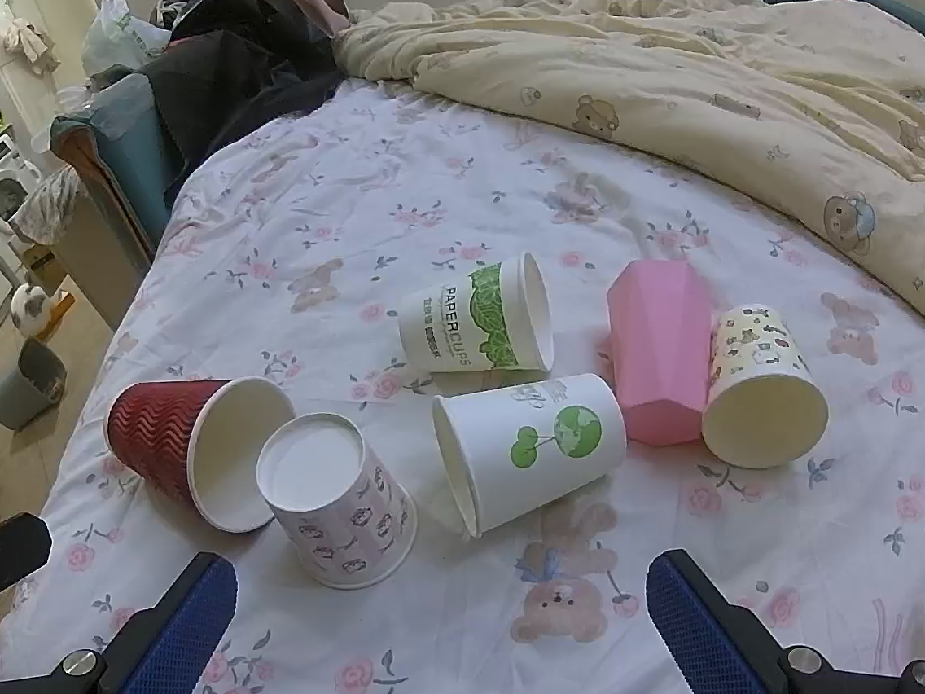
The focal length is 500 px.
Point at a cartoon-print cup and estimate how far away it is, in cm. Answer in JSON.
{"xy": [349, 520], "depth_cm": 21.4}
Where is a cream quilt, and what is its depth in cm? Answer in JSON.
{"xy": [698, 79], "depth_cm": 40.4}
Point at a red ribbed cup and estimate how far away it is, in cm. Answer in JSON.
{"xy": [151, 420], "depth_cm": 25.4}
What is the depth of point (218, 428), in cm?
25.6
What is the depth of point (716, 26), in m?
0.567
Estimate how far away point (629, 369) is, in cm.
25.5
